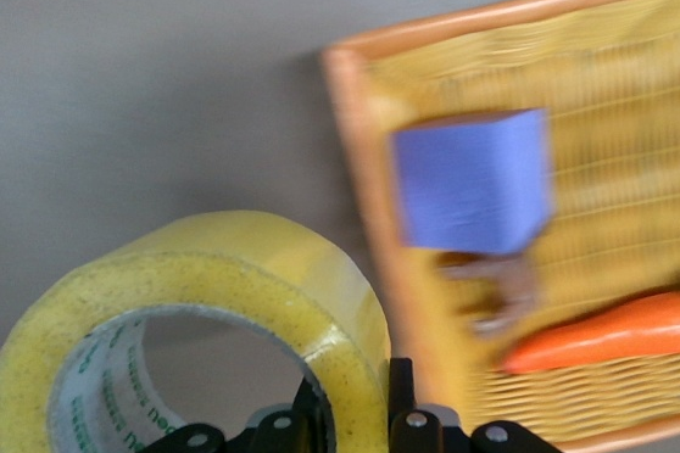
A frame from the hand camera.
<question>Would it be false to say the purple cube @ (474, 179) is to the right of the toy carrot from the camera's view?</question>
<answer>yes</answer>
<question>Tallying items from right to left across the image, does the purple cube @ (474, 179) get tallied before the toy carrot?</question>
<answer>no</answer>
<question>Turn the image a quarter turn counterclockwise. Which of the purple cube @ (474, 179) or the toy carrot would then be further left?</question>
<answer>the purple cube</answer>
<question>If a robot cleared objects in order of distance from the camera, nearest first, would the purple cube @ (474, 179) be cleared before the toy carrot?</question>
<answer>yes</answer>
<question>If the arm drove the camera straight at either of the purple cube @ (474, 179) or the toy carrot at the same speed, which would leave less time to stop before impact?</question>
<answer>the purple cube</answer>
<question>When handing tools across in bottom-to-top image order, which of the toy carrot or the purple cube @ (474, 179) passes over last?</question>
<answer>the purple cube</answer>
